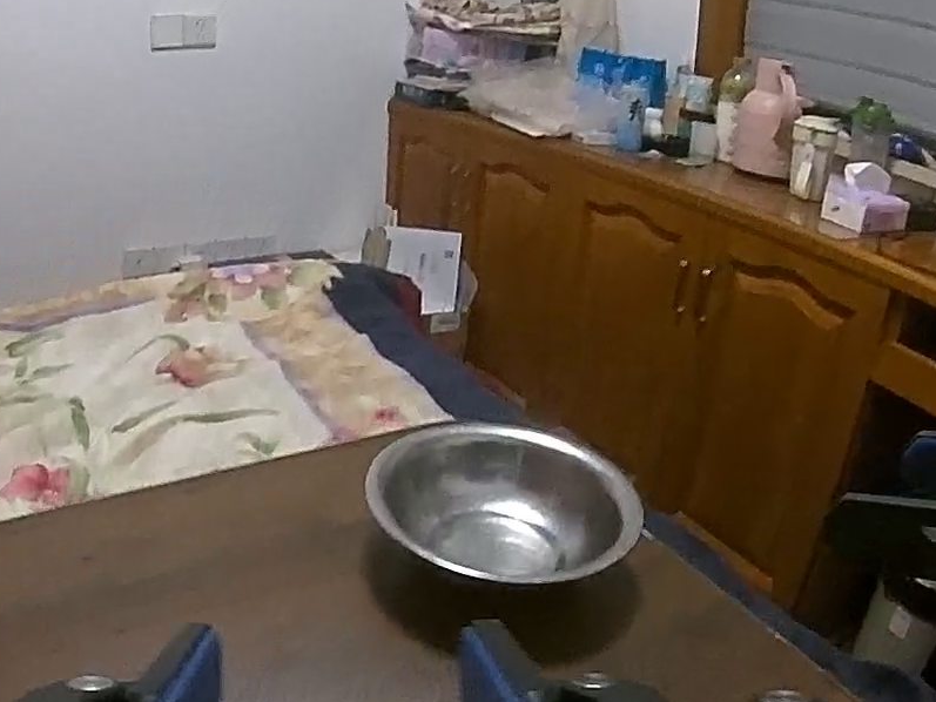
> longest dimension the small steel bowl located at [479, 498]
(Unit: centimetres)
About 13.5 centimetres.
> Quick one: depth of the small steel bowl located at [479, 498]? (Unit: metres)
About 0.468 metres.
